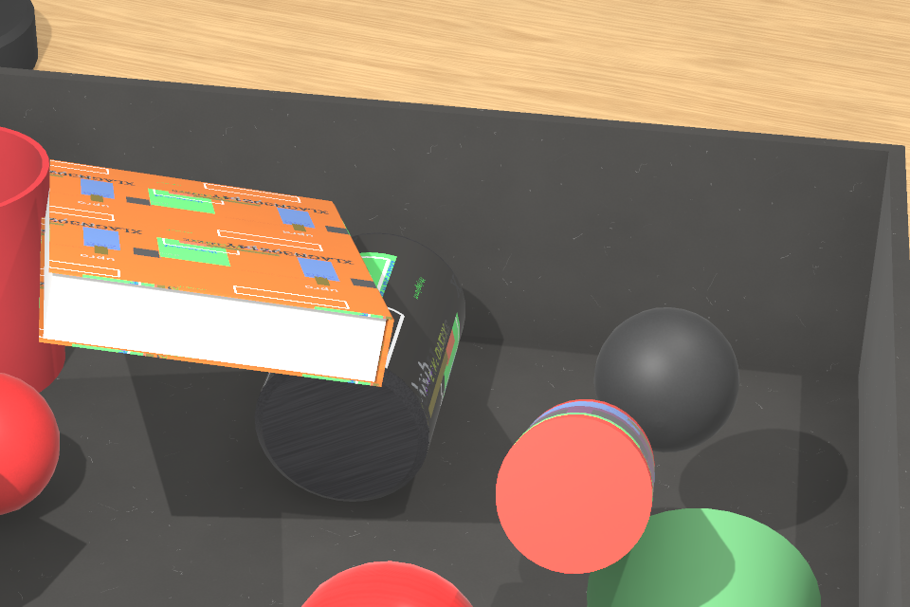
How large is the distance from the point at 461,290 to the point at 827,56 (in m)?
0.435

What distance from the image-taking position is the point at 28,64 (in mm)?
1287

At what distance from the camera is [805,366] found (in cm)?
103.6

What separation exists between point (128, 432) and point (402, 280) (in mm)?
141

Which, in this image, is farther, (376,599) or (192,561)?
(192,561)

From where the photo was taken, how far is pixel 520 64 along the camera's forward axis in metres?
1.322

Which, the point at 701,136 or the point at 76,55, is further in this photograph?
the point at 76,55

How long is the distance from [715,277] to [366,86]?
0.342 metres

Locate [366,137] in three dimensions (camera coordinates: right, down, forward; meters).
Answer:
(-0.040, -0.076, 1.010)

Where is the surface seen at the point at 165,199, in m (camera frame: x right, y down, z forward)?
(-0.121, -0.043, 0.924)

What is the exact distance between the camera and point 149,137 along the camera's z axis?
40.45 inches

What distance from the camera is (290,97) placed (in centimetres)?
100.7

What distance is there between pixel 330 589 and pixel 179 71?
587mm

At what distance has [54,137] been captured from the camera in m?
1.035

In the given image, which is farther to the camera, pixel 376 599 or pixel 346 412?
pixel 346 412

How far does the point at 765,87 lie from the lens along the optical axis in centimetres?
130.2

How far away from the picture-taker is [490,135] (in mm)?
999
